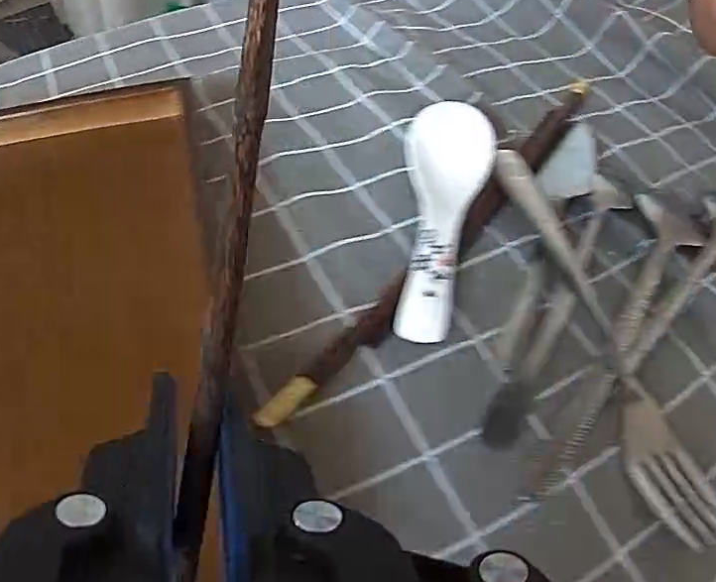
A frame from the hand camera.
How far does the camera sit from pixel (424,129)? Report lengths in inches. Answer: Close to 11 in.
Give me the range from the camera to the wooden tray. Report lengths in inches. Answer: Looks like 8 in.
Find the table. Give the pixel, then the depth in inches. Answer: (400,59), 14 in
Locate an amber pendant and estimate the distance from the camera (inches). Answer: There isn't an amber pendant in this view.
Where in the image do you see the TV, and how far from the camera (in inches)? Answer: I'd need a view that shows the TV, and this one doesn't.
Compare the depth of pixel (320,169) and pixel (379,263). Which is farther? Answer: The farther one is pixel (320,169).
